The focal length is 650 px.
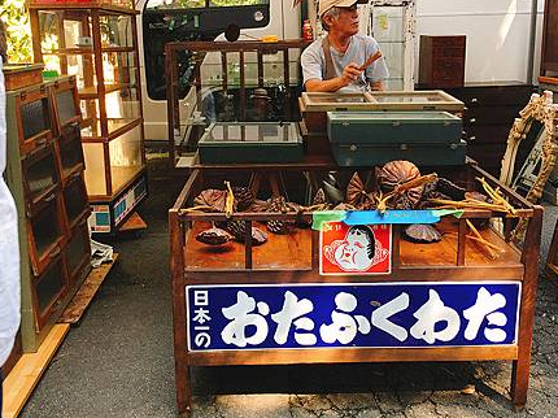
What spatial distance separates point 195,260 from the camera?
2734 millimetres

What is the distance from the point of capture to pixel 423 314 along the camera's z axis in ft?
8.63

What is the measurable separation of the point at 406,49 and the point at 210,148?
3606 mm

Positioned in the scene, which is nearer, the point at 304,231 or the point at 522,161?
the point at 304,231

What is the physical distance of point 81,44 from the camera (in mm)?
4834

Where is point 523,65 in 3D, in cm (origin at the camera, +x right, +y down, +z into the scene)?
(261, -153, 685)

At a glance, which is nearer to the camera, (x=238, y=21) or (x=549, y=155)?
(x=549, y=155)

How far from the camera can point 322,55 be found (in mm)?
4346

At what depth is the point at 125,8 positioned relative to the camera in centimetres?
543

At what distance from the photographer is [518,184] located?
4.35 metres

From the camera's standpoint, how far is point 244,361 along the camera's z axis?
8.76ft

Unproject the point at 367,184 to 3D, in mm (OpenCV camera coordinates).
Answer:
(415, -112, 3036)

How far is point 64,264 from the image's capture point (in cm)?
370

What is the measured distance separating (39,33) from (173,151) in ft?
5.21

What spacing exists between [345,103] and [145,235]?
2673 millimetres

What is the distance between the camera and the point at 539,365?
319 cm

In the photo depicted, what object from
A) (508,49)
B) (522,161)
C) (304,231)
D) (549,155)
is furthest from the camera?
(508,49)

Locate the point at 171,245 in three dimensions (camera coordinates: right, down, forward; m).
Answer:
(-0.42, 0.15, 2.60)

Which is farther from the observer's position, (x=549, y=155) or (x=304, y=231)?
(x=549, y=155)

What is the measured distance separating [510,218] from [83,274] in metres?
2.65

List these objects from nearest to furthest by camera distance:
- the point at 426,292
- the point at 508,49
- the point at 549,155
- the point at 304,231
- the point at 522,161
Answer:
the point at 426,292 < the point at 304,231 < the point at 549,155 < the point at 522,161 < the point at 508,49

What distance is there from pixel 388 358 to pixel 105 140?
303cm

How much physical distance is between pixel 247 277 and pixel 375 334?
57 cm
